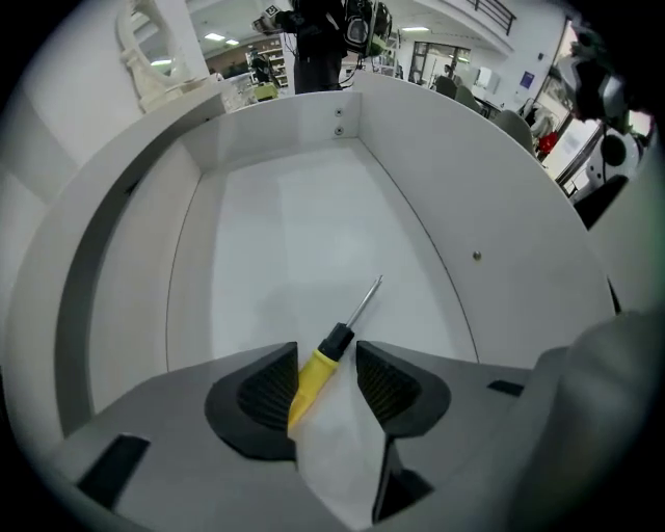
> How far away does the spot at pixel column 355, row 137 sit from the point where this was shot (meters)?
0.222
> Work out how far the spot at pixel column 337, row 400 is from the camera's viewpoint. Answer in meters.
0.092
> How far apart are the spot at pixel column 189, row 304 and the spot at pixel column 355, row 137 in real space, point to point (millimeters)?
327
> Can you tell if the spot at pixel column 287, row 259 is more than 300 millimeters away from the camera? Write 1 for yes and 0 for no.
0
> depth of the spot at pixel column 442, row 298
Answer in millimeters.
120
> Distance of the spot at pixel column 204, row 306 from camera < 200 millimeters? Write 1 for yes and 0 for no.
1
